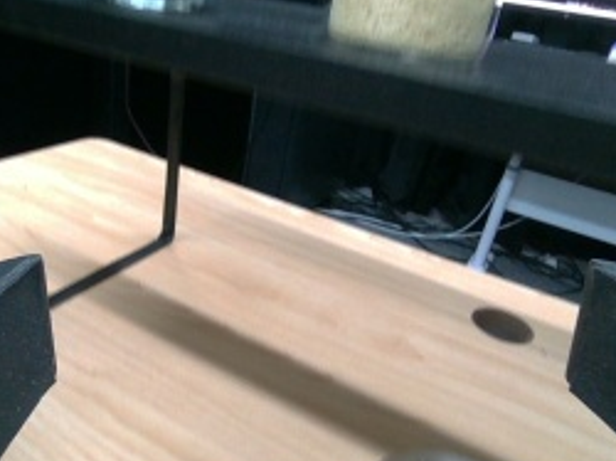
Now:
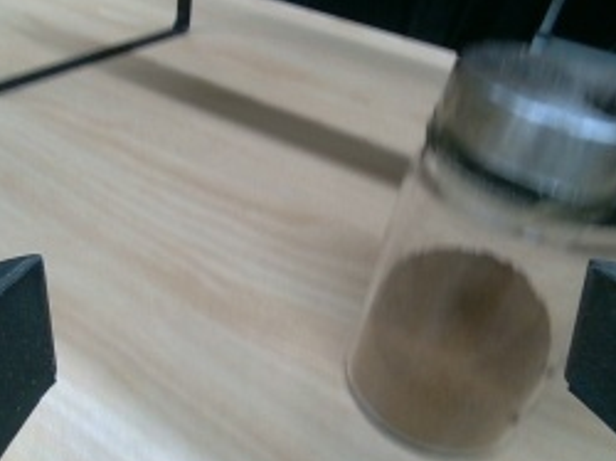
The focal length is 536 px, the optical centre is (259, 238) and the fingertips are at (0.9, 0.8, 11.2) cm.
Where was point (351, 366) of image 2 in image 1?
out of view
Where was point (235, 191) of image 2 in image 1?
[205, 454]
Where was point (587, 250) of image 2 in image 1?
out of view
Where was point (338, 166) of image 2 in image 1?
[303, 414]
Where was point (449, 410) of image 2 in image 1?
out of view
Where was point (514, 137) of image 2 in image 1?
out of view
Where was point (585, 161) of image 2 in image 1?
out of view
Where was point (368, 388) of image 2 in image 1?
out of view
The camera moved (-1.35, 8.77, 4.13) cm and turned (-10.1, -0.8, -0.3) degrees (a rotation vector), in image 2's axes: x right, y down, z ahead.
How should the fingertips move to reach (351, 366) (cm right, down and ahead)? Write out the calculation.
Match in image 1: out of view, so can't triangulate
Depth ≈ 17.8 cm
Right of the camera = (x − centre x) × depth / focal length = (351 − 259) × 17.8 / 536 = 3.1 cm
Down from the camera = (y − centre y) × depth / focal length = (366 − 238) × 17.8 / 536 = 4.3 cm
Offset = (right, down, depth) − fingertips = (3.1, 4.3, 17.8) − (0.9, 0.8, 11.2) = (2.2, 3.5, 6.6) cm
Is that point where the fingertips would close? no
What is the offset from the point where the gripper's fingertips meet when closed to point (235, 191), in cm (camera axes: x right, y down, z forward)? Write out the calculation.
Match in image 1: (205, 454)
Lens distortion: small
Corrected for the turn = (205, 454) rotated by (10.1, 0.8, 0.3) degrees = (214, 350)
Disparity in y = 350 − 191 = 159 px
Pixels from centre = 350 − 238 = 112 px
Depth = (focal length × move down − pixels from centre × move ahead) / disparity = (536 × 8.77 − 112 × 4.13) / 159 = (4700.72 − 462.56) / 159 = 4238.16 / 159 = 26.7 cm
Right of the camera = (x − centre x) × depth / focal length = (235 − 259) × 26.7 / 536 = -1.2 cm
Down from the camera = (y − centre y) × depth / focal length = (191 − 238) × 26.7 / 536 = -2.3 cm
Offset = (right, down, depth) − fingertips = (-1.2, -2.3, 26.7) − (0.9, 0.8, 11.2) = (-2.1, -3.1, 15.5) cm
Is that point where the fingertips would close? no
